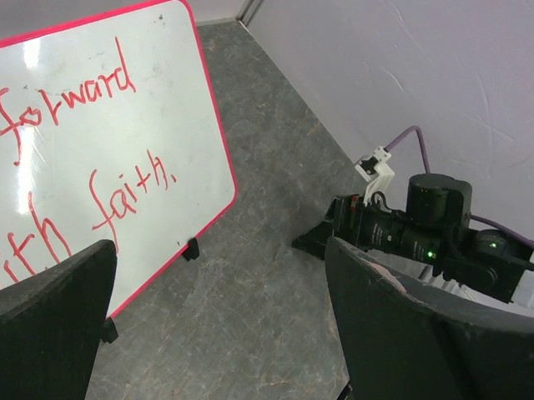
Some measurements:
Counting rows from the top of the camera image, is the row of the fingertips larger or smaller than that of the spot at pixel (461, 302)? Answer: smaller
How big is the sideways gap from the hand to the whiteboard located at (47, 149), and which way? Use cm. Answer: left 16.0
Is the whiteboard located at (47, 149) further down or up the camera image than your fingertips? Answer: up
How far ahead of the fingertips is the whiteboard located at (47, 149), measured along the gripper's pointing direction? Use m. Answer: 0.169
